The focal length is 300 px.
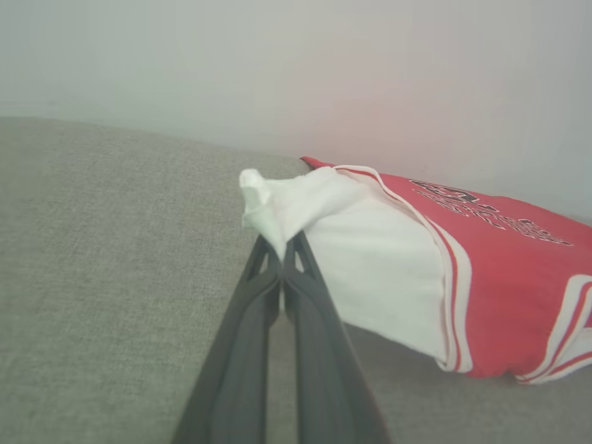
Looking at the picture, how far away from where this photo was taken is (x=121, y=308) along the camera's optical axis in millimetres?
166

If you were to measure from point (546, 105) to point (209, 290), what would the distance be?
1.979 feet

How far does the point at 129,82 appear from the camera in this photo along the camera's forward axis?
431 mm

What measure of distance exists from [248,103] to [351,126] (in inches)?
6.72

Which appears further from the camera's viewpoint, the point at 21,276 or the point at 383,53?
the point at 383,53

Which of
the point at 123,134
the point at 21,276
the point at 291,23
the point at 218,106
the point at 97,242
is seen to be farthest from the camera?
the point at 218,106

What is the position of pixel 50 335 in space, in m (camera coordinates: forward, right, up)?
(0.147, -0.124, -0.058)

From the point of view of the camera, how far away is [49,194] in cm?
21.7

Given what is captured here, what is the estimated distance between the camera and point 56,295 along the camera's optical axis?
16.3 cm

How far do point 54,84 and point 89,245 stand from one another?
0.396 m

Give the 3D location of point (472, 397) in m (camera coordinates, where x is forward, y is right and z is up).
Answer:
(0.174, 0.102, -0.102)

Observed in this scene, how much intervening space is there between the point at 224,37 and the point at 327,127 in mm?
201

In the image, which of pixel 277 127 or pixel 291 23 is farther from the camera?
pixel 277 127

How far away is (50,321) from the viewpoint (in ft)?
0.498

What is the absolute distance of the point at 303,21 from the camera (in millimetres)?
390

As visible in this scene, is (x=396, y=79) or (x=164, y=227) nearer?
(x=164, y=227)

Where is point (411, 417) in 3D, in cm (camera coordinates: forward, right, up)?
(15.9, 6.0, -10.3)

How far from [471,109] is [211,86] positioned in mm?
415

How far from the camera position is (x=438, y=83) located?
0.453 metres

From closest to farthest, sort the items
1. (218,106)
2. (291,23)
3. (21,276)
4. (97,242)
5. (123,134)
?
(21,276), (97,242), (123,134), (291,23), (218,106)

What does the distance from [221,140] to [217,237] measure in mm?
321

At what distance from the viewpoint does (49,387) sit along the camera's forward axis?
0.431 ft

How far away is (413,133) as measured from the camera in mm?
507
